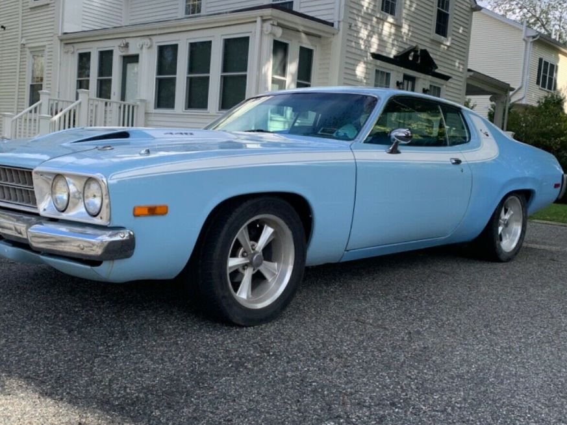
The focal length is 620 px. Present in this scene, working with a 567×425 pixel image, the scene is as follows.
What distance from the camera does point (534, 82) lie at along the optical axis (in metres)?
28.9

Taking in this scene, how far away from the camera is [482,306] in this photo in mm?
4423

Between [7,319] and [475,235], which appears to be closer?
[7,319]

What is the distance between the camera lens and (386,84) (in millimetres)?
15704

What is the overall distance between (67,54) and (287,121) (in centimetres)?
1364

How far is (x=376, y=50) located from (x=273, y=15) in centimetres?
377

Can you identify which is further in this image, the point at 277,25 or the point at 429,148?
the point at 277,25

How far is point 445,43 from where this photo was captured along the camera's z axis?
17646 millimetres

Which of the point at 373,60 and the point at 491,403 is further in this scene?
the point at 373,60

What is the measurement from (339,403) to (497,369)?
1.00 metres

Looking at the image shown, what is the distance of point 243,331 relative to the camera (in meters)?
3.56

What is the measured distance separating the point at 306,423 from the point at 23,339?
5.50ft

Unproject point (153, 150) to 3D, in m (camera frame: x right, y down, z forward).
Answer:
(-0.70, -0.33, 3.31)

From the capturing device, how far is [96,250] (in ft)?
9.55

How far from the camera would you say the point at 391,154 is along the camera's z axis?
14.4 feet

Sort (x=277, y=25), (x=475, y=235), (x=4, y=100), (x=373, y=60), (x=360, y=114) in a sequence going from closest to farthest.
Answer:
(x=360, y=114) < (x=475, y=235) < (x=277, y=25) < (x=373, y=60) < (x=4, y=100)

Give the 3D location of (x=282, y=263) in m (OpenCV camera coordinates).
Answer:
(-0.01, 0.31, 3.79)

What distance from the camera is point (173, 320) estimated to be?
368 centimetres

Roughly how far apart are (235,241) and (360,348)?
3.04 ft

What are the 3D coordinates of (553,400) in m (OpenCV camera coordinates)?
(1.25, 0.87, 2.90)

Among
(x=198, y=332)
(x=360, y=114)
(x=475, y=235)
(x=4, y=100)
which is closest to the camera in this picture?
(x=198, y=332)

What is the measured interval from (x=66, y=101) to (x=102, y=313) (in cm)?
1249

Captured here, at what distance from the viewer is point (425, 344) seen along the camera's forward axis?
11.7 ft
